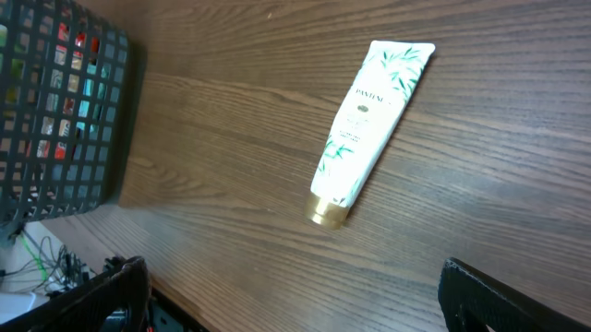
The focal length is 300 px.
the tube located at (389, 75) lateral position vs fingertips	4 inches to the right.
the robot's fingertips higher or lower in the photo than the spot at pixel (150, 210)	Lower.
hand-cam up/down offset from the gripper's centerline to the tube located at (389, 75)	1 inch up.
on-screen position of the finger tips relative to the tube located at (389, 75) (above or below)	Below.
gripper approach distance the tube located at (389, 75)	10 inches.
